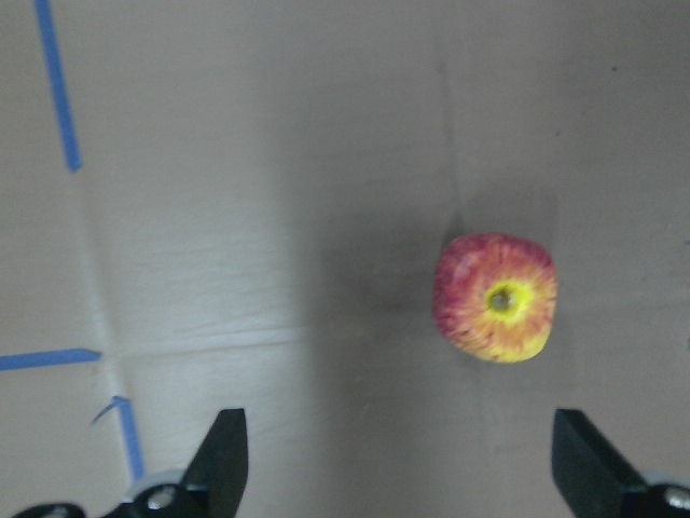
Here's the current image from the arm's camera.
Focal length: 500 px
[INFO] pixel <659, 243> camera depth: 305 millimetres
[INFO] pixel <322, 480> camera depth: 338 millimetres
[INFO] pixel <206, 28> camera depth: 292 millimetres
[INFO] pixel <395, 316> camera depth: 318 millimetres
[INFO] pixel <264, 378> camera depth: 328 millimetres
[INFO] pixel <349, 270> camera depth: 314 millimetres
